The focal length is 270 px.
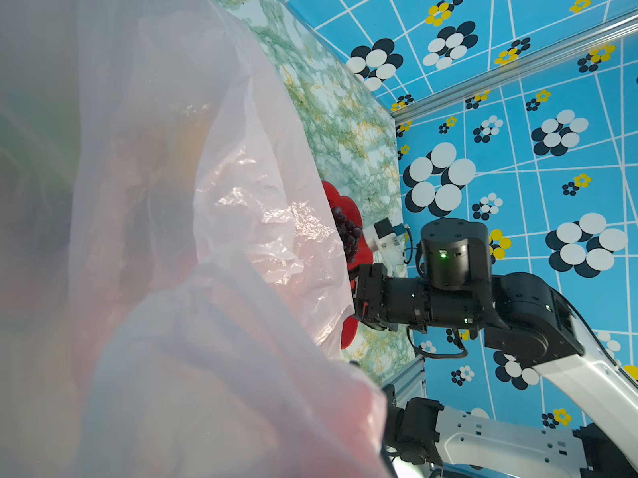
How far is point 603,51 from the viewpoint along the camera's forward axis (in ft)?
1.916

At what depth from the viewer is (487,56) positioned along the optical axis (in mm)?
662

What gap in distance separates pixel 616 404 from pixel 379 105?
0.773 m

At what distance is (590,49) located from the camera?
598 mm

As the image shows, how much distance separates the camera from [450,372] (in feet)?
2.556

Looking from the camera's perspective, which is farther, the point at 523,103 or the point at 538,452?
the point at 523,103

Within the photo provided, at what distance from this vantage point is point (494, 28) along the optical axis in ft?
1.911

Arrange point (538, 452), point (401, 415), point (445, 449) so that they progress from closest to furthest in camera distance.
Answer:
1. point (538, 452)
2. point (445, 449)
3. point (401, 415)

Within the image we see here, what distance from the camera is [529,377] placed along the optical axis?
0.656m

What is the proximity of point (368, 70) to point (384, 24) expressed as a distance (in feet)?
0.444

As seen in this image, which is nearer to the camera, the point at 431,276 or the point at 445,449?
the point at 431,276

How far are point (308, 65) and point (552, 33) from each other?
2.002 feet

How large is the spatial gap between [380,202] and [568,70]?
1.896 feet

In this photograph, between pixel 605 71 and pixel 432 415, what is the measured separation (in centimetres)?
84.0

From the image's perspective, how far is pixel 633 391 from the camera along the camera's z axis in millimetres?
245

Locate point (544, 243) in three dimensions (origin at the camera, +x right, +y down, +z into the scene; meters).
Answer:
(0.580, 0.012, 0.650)

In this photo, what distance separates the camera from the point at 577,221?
2.000 ft

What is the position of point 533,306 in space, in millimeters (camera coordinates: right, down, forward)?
(213, 63, 254)

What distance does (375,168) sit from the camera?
72.9 cm

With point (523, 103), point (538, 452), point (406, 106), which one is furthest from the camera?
point (406, 106)

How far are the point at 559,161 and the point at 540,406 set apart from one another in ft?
1.898

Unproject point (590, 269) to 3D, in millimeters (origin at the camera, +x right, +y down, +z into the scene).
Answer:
(642, 69, 591)

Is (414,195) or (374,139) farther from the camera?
(414,195)
